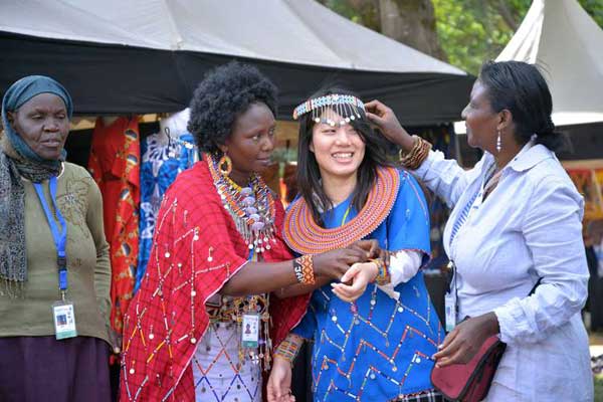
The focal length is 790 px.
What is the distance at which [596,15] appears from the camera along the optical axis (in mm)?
12664

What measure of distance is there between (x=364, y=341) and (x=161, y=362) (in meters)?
0.77

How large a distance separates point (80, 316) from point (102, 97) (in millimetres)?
1702

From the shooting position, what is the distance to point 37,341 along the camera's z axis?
3.11 metres

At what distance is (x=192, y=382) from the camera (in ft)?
9.71

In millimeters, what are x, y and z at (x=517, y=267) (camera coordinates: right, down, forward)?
(700, 217, 2553)

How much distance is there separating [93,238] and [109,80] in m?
1.34

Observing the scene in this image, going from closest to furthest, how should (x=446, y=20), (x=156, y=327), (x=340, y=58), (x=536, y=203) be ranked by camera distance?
(x=536, y=203), (x=156, y=327), (x=340, y=58), (x=446, y=20)

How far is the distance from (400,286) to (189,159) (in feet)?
7.09

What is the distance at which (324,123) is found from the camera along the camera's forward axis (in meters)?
3.10

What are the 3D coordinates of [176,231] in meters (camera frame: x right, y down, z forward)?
(-0.47, 0.11, 2.95)

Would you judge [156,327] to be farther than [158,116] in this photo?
No

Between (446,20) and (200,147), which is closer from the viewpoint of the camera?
(200,147)

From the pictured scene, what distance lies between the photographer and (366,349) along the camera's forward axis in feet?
9.52

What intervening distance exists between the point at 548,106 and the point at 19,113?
210 cm

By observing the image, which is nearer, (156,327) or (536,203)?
(536,203)

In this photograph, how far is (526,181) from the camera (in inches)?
102

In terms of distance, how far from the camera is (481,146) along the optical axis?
9.31 feet

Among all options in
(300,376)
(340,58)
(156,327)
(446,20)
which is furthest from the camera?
(446,20)

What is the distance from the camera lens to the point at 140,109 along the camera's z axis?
467cm

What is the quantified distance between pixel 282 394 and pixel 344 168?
913 mm

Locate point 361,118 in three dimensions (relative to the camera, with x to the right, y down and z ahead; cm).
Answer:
(24, -33, 311)

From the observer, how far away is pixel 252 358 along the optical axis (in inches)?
120
